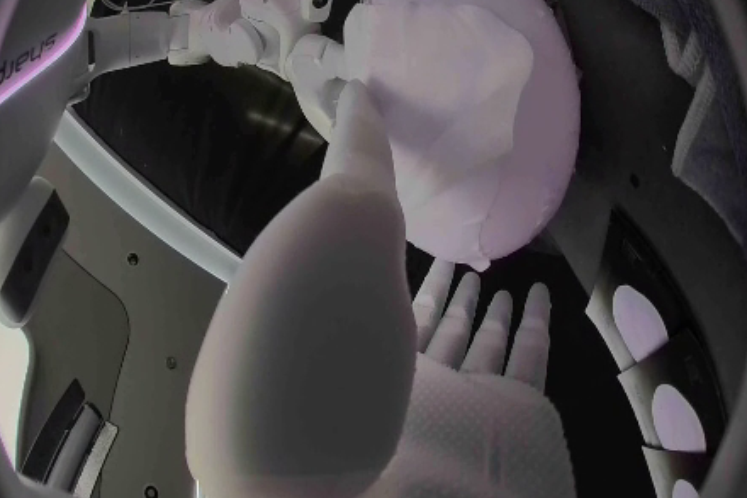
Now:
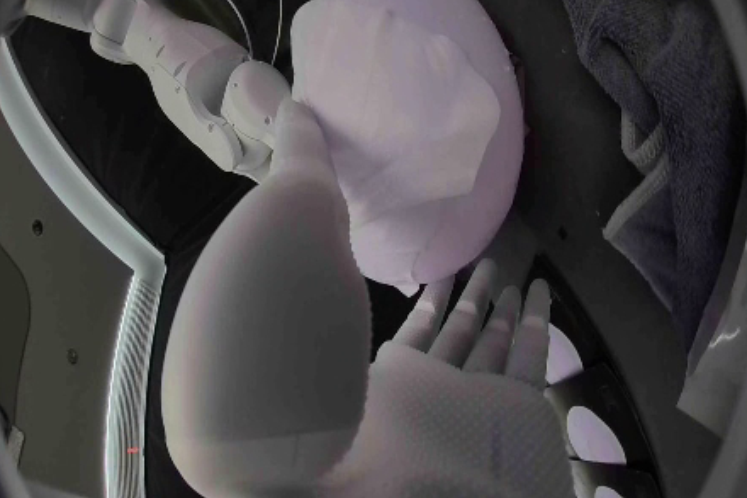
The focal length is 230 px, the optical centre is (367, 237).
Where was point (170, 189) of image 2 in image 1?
[257, 203]
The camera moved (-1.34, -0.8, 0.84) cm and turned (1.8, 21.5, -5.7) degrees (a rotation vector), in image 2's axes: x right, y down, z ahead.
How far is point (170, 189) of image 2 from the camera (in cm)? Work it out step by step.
Same point in image 1: (257, 203)
Lens distortion: too large to triangulate
Depth ≈ 105.5 cm
